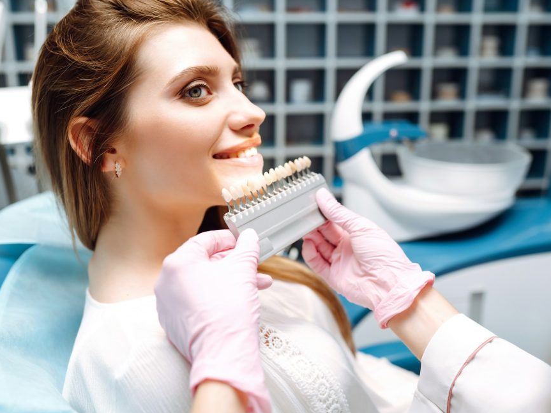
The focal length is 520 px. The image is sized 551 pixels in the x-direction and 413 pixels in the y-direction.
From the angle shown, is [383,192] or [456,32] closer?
[383,192]

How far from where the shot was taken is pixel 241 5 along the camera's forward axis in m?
3.49

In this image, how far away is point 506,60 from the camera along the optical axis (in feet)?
11.6

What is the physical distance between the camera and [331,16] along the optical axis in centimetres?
339

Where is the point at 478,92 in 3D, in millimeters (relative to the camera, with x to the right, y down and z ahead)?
(1515, -848, 3844)

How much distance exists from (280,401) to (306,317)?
0.22 meters

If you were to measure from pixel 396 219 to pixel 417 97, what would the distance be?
2379 millimetres

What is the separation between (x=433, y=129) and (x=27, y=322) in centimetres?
335

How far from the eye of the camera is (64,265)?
1.03m

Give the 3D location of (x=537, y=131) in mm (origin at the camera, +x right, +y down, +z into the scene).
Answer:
(1966, -564, 3854)

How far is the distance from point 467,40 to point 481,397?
3427 mm

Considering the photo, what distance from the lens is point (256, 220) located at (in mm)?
674

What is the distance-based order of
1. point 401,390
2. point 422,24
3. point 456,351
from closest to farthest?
point 456,351 → point 401,390 → point 422,24

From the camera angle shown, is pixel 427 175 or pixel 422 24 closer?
pixel 427 175

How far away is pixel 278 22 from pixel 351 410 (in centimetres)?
299

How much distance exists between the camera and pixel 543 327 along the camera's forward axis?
1.49 meters

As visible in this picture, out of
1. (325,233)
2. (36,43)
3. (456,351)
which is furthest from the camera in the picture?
(36,43)

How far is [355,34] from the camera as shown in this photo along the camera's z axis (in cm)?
371

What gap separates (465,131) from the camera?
3683mm

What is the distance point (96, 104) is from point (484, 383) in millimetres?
650

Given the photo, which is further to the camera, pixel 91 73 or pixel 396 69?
pixel 396 69

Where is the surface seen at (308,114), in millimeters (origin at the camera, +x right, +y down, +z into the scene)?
(239, -674, 3802)

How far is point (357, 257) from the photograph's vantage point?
79cm
